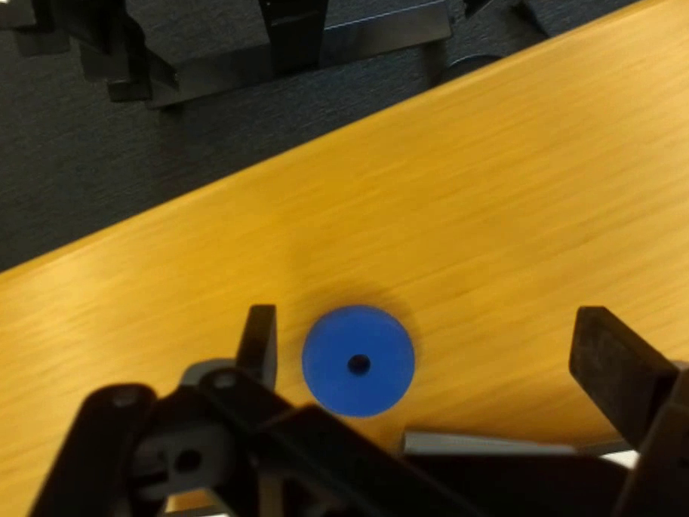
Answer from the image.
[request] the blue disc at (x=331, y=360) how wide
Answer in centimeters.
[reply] Approximately 3.6 cm.
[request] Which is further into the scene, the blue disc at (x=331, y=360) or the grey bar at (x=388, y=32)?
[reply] Looks like the grey bar.
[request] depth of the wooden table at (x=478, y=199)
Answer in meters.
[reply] 0.185 m, roughly.
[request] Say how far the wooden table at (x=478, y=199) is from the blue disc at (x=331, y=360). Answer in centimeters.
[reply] It comes to 7.2 cm.
